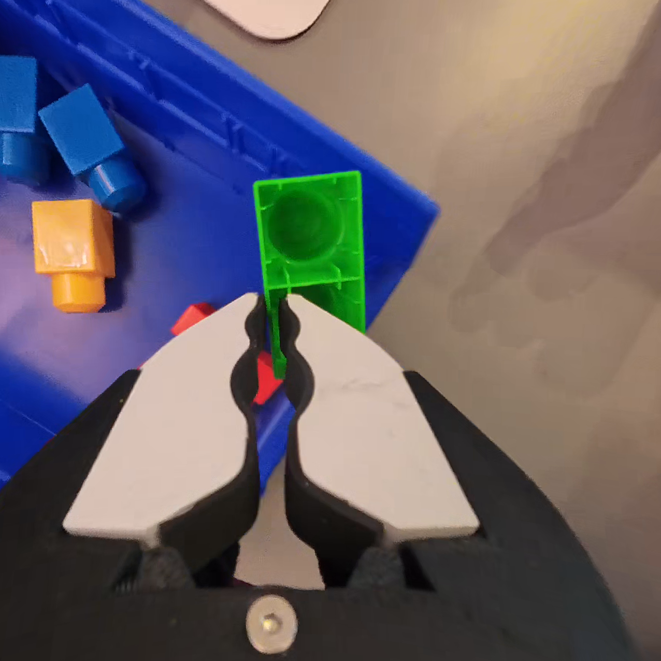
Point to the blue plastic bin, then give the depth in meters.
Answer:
[154,95], 0.184 meters

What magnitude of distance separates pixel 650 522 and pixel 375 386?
0.29m

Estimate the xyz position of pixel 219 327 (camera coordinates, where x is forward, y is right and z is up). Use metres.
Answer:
(0.106, -0.029, 0.001)

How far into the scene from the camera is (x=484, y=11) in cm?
26.7

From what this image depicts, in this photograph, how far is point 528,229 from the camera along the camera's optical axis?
27.5 cm

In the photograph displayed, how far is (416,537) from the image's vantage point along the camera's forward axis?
0.211 feet

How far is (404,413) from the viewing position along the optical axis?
0.281 feet

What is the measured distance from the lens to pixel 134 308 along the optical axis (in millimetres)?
237

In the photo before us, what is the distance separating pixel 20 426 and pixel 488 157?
0.32 m

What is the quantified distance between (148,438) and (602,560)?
1.047 feet

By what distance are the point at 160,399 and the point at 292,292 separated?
0.07 m

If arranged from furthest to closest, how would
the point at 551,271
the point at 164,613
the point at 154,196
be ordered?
the point at 551,271
the point at 154,196
the point at 164,613

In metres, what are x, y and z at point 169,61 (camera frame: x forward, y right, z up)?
(0.157, -0.064, 0.106)

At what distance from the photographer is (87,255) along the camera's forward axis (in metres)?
0.20

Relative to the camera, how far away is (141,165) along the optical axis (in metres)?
0.24

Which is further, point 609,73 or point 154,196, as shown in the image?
point 609,73

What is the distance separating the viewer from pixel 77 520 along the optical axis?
0.06m

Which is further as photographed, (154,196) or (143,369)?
(154,196)
